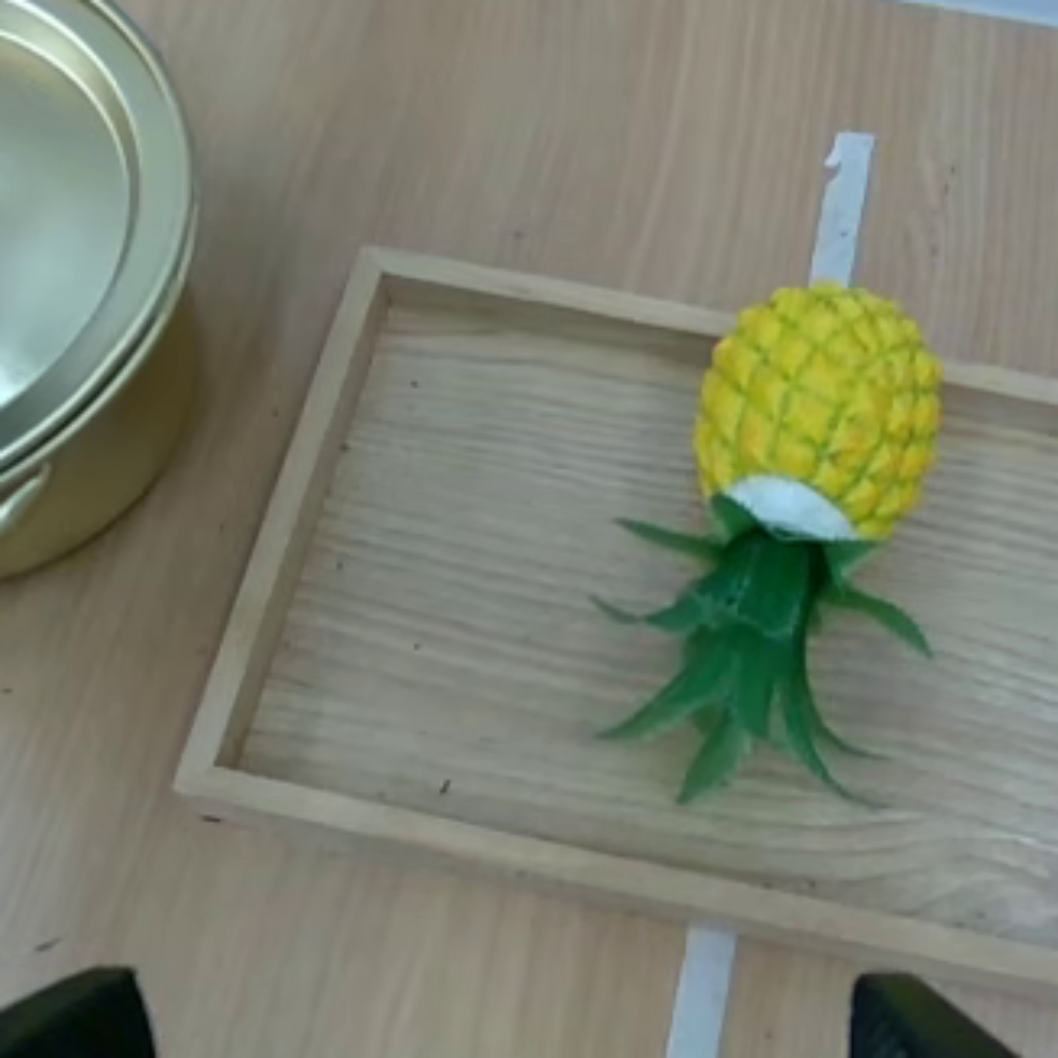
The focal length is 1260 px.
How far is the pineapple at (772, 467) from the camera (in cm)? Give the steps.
True span: about 11.1 cm
Edge pixels: (757, 740), (782, 288)
Span in the image = sqrt((782 - 757)^2 + (740 - 288)^2) = 453 px
Depth = focal length * true span / span in the image = 1260 * 11.1 / 453 = 30.9 cm
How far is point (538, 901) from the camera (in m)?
0.31
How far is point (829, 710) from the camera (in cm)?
32.2
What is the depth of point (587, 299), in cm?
34.2
